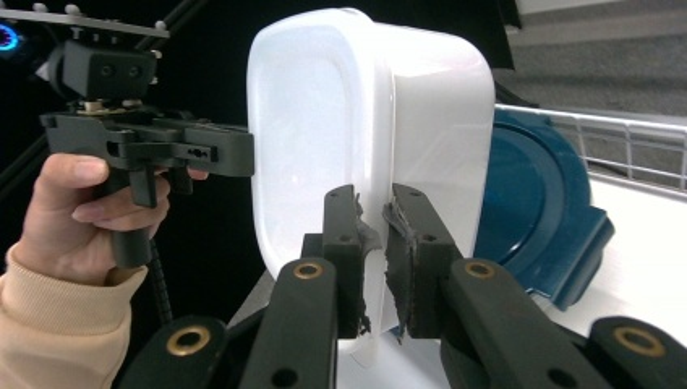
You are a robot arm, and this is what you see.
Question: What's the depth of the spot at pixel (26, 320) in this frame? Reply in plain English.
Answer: The depth at the spot at pixel (26, 320) is 234 millimetres.

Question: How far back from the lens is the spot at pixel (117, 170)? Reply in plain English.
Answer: The range from the camera to the spot at pixel (117, 170) is 215 millimetres.

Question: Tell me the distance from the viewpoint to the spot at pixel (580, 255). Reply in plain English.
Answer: The range from the camera to the spot at pixel (580, 255) is 159 millimetres.

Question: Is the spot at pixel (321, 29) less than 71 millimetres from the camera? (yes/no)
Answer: no

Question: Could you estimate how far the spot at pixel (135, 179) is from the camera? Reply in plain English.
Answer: Looking through the camera, the spot at pixel (135, 179) is about 194 millimetres away.

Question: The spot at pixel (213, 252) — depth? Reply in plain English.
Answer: The depth at the spot at pixel (213, 252) is 1354 millimetres.

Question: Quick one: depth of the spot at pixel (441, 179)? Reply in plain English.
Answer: The distance from the camera to the spot at pixel (441, 179) is 144 millimetres.

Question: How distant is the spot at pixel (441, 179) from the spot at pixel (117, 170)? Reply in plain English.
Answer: The vector from the spot at pixel (117, 170) to the spot at pixel (441, 179) has a length of 192 millimetres.

